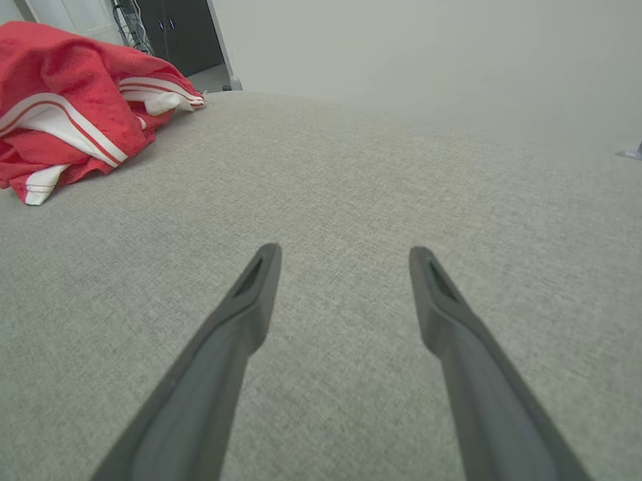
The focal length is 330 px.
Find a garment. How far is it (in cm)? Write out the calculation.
Location: (55, 106)
Endpoints: (7, 23), (110, 170)
Size in pixels = sqrt((110 - 7)^2 + (170 - 23)^2) = 179 px
Real size ≈ 14.1 cm
Distance = focal length * real size / size in pixels = 330 * 14.1 / 179 = 26.0 cm
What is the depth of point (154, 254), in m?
0.20
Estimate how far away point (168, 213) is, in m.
0.23
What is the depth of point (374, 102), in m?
0.70
